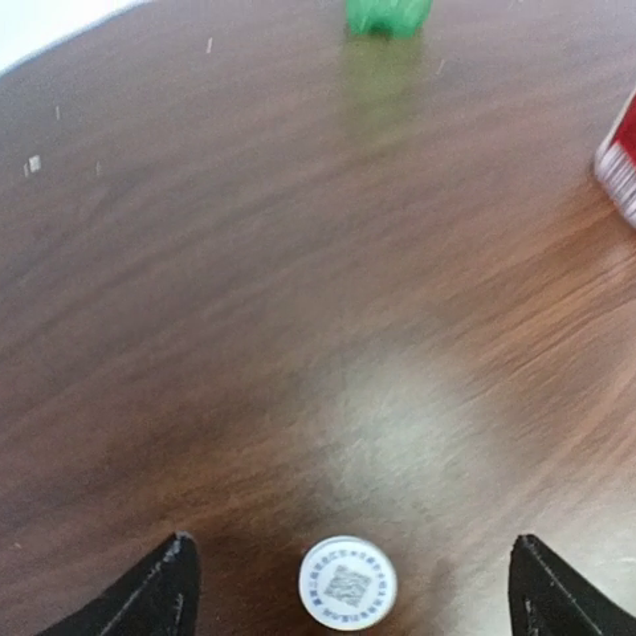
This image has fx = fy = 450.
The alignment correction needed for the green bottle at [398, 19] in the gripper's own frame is 27 mm right and 172 mm up.
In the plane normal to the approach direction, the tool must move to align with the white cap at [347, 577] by 2 mm left and 36 mm down.
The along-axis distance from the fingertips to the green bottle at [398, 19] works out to 238 mm.
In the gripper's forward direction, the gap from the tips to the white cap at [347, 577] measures 20 mm.
